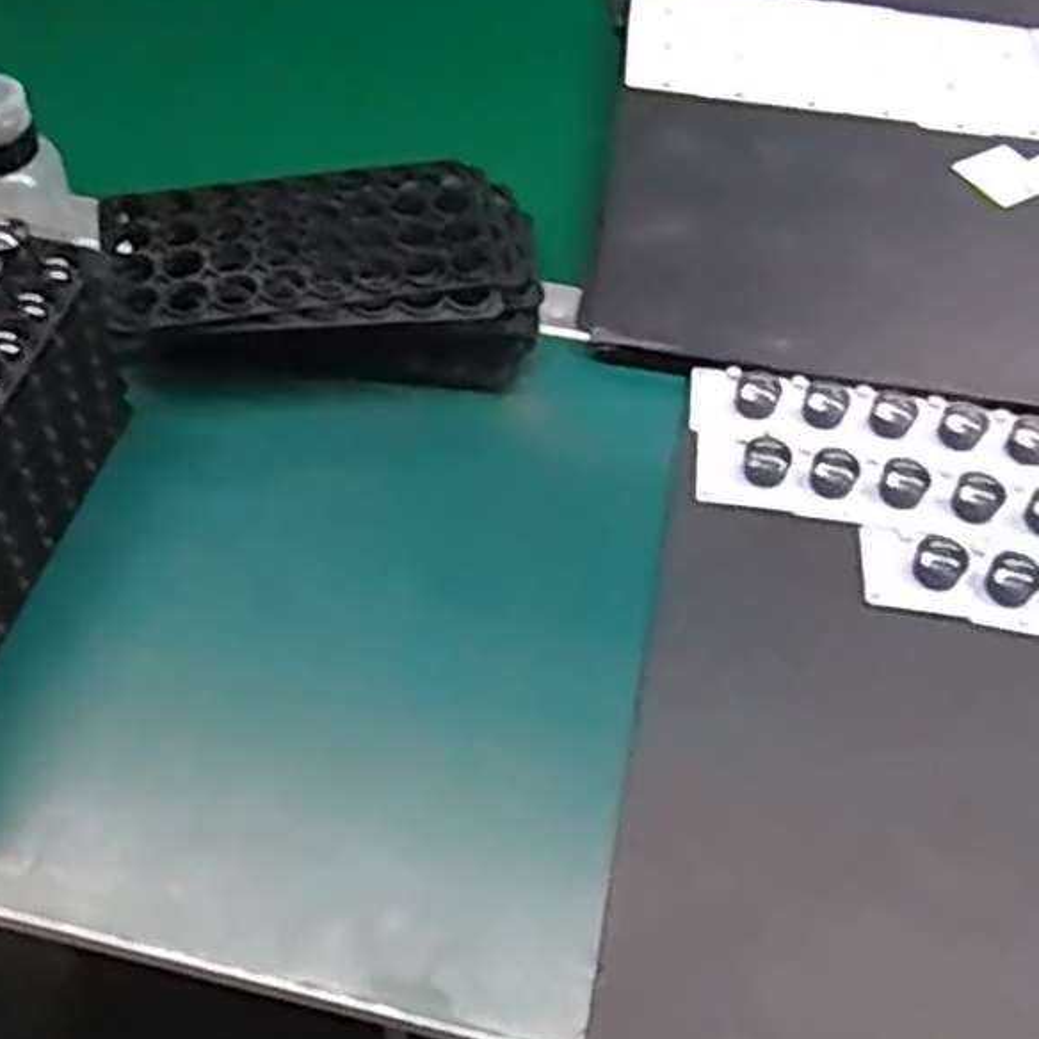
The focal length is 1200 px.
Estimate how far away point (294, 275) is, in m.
0.60
